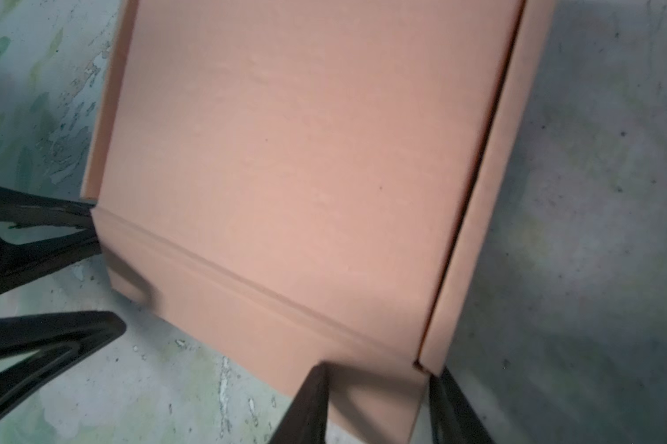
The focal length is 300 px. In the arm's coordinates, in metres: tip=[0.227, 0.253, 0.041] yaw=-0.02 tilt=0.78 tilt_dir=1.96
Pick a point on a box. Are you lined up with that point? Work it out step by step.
Box: at (318, 80)
Spot straight below the gripper: (371, 380)
Gap right in the picture ≈ -0.006 m
Gap up in the picture ≈ 0.083 m
Picture right, in the arm's axes = (cos(yaw), sin(yaw)) = (cos(-0.02), sin(-0.02)) = (1.000, -0.020)
Picture up, in the arm's axes = (-sin(yaw), cos(yaw)) = (0.020, 1.000)
Move = gap right × picture right + gap up × picture up = -0.006 × (1.000, -0.020) + 0.083 × (0.020, 1.000) = (-0.004, 0.083) m
Target = tip + move = (0.227, 0.253) + (-0.004, 0.083) = (0.223, 0.336) m
Length of the move = √((-0.004)² + 0.083²) = 0.083 m
Lined up (within 0.02 m)? 0.083 ≥ 0.02, so no
